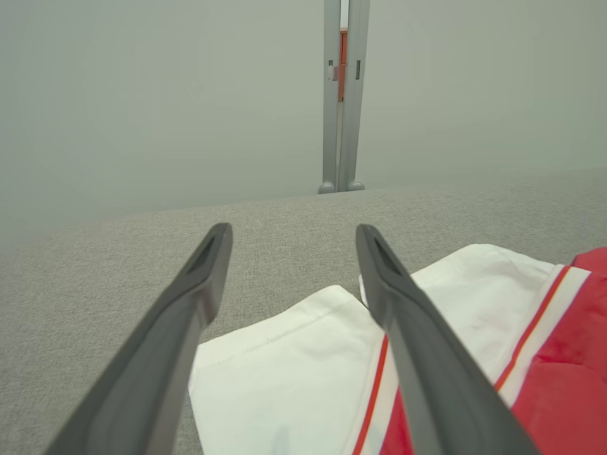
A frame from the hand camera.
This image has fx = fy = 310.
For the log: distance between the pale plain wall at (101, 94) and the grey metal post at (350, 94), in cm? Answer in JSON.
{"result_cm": 48.8}
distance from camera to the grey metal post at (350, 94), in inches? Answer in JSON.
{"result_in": 24.7}
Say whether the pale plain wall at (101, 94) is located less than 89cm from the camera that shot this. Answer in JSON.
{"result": true}
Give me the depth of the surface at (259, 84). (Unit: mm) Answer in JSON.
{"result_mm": 591}
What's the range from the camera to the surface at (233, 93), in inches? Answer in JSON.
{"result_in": 23.3}
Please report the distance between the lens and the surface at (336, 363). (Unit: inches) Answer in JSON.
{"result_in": 7.9}
